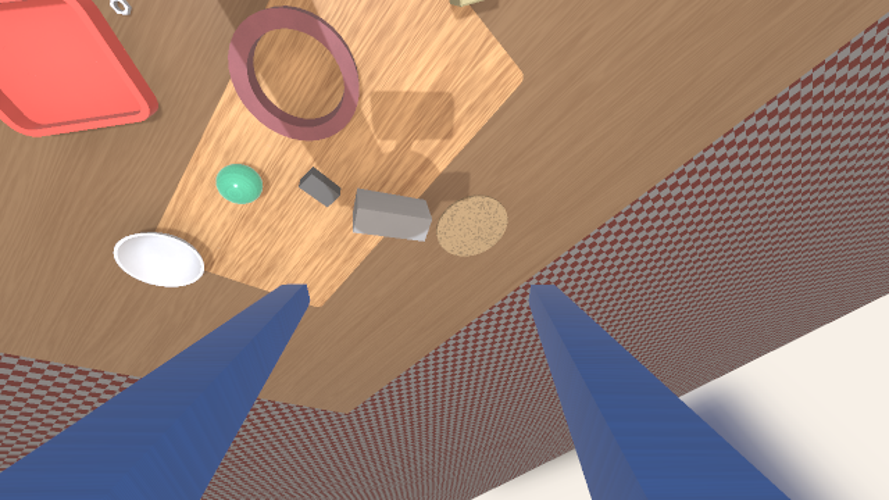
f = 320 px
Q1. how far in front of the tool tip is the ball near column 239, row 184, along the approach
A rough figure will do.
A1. 21 cm

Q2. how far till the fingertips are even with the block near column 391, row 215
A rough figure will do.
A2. 25 cm

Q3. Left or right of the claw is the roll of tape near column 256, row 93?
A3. left

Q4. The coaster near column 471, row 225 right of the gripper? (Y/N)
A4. Y

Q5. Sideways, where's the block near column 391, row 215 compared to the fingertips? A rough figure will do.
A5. 5 cm left

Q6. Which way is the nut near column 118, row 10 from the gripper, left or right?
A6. left

